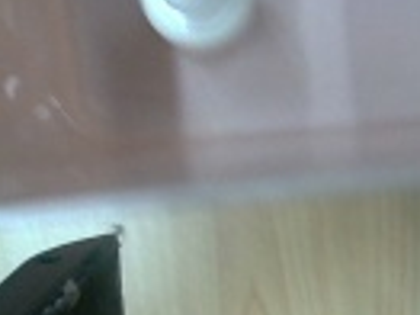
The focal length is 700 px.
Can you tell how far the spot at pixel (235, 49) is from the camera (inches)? 9.7 inches
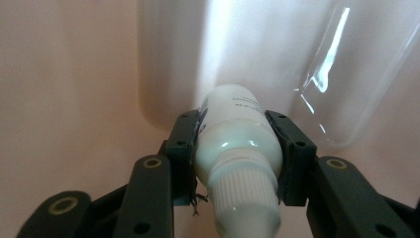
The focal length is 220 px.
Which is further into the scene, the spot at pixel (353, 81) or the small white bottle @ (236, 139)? The spot at pixel (353, 81)
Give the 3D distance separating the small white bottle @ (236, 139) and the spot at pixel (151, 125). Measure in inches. 3.5 inches
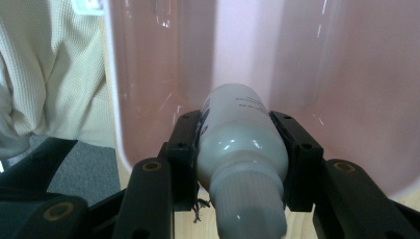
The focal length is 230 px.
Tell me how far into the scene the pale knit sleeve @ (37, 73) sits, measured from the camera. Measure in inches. 9.7 inches
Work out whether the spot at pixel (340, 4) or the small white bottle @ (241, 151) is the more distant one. The spot at pixel (340, 4)
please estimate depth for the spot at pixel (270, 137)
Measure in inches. 3.1 inches
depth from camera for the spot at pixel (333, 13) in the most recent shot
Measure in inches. 7.8 inches
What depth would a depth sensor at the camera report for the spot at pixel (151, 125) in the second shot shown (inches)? 5.8 inches
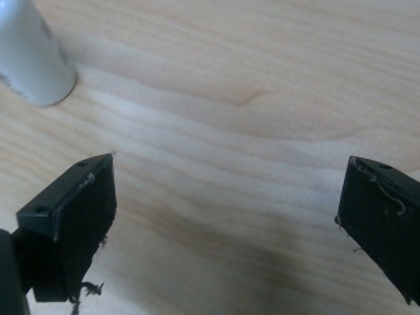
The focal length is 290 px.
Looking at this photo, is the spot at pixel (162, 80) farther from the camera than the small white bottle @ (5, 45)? Yep
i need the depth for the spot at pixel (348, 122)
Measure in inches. 5.6 inches
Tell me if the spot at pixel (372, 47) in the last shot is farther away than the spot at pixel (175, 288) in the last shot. Yep
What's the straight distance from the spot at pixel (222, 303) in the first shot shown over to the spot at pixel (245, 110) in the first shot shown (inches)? 2.8 inches
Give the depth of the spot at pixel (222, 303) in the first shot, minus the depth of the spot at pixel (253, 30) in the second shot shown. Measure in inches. 5.6 inches
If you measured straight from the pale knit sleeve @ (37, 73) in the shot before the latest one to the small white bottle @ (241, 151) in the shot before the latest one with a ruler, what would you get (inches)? 10.6 inches
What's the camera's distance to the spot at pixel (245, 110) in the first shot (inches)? 9.7 inches
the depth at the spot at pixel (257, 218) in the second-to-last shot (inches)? 2.4 inches
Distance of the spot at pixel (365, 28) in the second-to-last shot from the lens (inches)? 7.1 inches
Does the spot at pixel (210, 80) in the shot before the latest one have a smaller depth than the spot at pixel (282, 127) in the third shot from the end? Nope
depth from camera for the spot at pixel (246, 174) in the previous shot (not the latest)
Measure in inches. 2.7 inches
